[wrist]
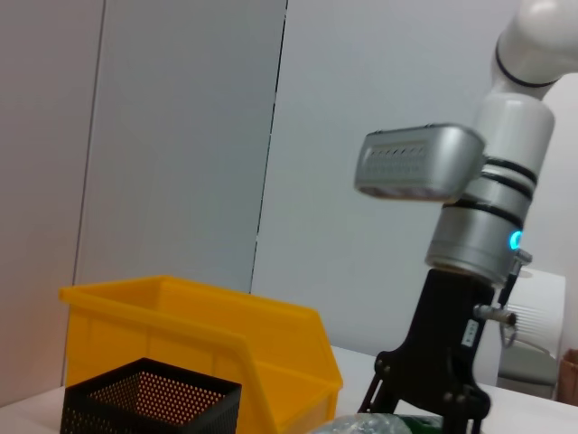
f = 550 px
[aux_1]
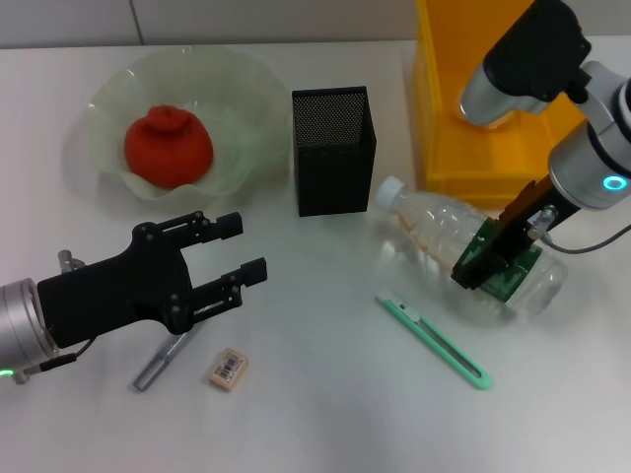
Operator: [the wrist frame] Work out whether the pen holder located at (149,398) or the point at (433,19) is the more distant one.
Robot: The more distant is the point at (433,19).
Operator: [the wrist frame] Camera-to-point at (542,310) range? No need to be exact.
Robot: Roughly 2.43 m.
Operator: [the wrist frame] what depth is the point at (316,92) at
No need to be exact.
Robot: Estimated at 0.90 m.
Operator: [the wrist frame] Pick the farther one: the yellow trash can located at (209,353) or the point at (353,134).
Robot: The point at (353,134) is further away.
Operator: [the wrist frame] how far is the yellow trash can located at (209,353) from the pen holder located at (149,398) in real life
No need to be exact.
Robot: Roughly 0.07 m in a straight line.
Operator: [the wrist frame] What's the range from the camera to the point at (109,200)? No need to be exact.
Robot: Its depth is about 0.59 m.
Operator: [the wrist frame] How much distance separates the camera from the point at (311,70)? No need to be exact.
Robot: Close to 0.90 m.
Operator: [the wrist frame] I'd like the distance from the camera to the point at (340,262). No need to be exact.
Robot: About 0.88 m.
